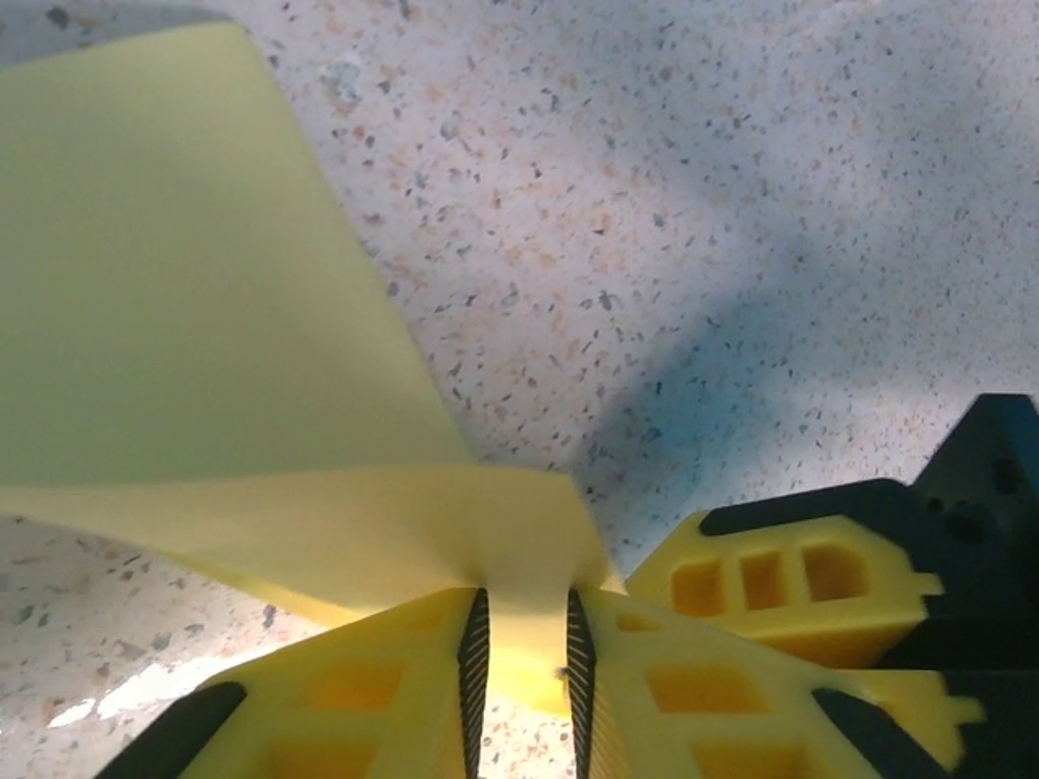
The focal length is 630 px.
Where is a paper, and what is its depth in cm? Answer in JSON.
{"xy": [203, 340], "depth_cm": 10.0}
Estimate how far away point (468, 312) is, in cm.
12.9
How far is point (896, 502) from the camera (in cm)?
11.1
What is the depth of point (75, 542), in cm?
9.5
